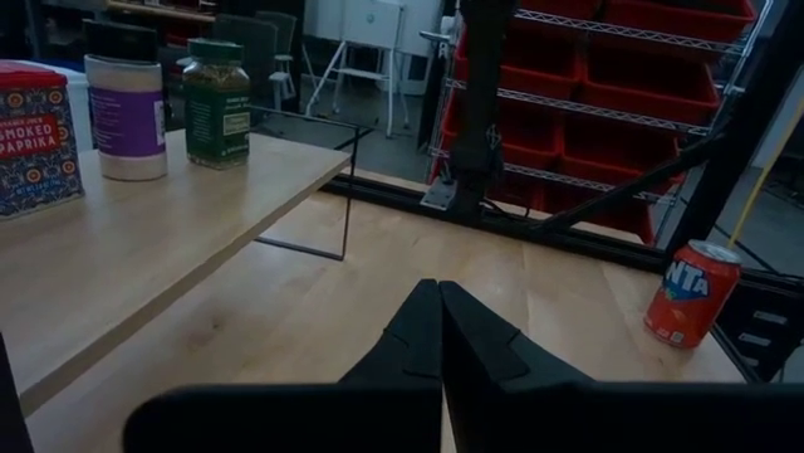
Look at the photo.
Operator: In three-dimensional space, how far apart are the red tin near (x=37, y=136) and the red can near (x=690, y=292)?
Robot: ~62.6 cm
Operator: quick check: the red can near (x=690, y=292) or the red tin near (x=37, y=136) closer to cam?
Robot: The red tin is the nearer one.
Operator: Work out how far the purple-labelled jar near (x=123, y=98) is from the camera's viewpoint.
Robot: I'd estimate 29.7 cm.
